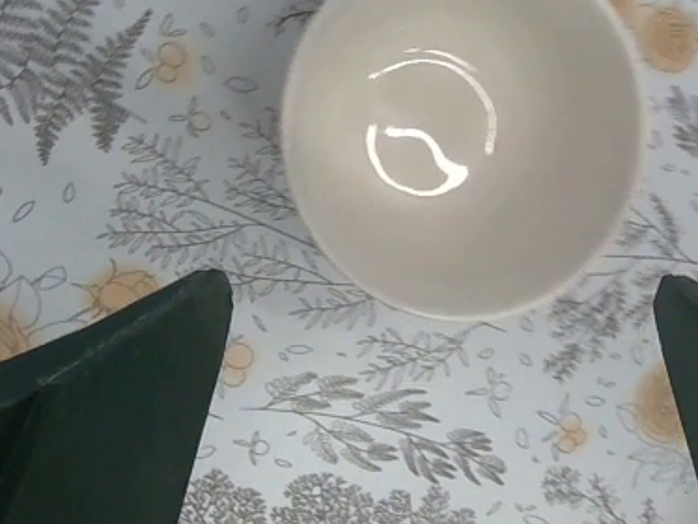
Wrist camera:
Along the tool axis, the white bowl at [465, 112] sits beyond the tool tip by 126 mm.
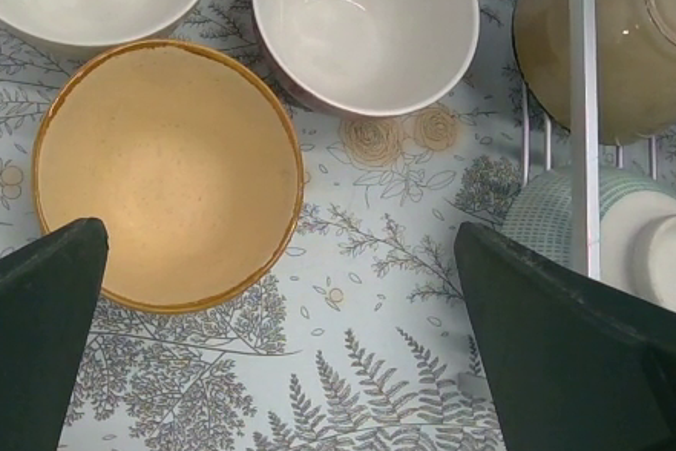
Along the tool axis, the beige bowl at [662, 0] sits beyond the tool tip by 157 mm.
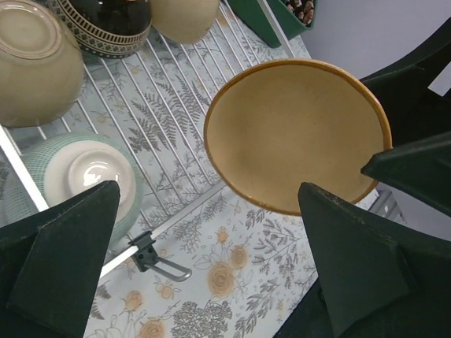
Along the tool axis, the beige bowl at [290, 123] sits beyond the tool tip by 58 mm.
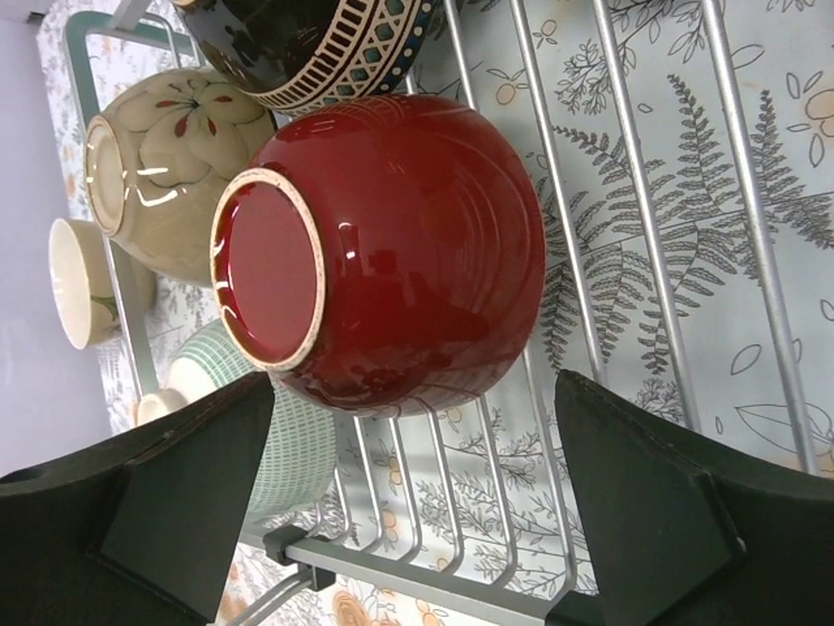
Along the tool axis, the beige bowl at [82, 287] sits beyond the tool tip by 209 mm.
